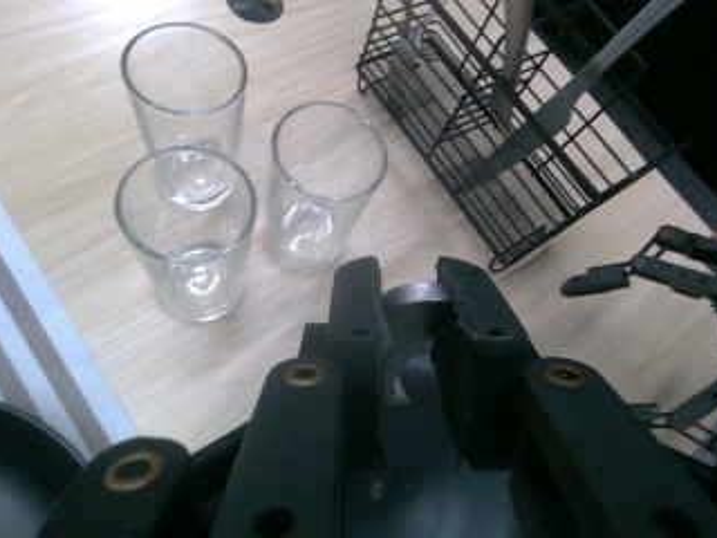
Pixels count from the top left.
Q: Looking at this photo, is point [637, 478] or the slim grey metal utensil seen at [413, 303] farther from where the picture was taken?
A: The slim grey metal utensil seen at [413, 303]
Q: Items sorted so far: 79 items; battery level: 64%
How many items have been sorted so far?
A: 79 items
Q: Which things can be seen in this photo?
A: Clear glasses, black wire rack, utensils, striped mat, black gripper, dark round dish, wooden-look table
Q: Camera distance of point [500, 487]?
A: 0.307 m
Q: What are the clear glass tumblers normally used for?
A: Holding drinks
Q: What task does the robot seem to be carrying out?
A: It seems to be moving utensils to or from a wire rack.
